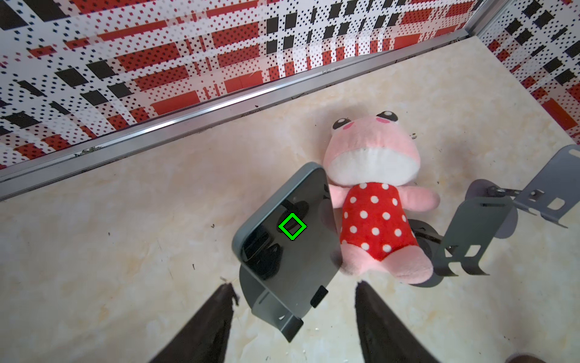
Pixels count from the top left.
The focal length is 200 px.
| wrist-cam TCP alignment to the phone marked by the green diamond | Left: 0.000 m / up: 0.007 m |
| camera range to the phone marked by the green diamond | 0.126 m |
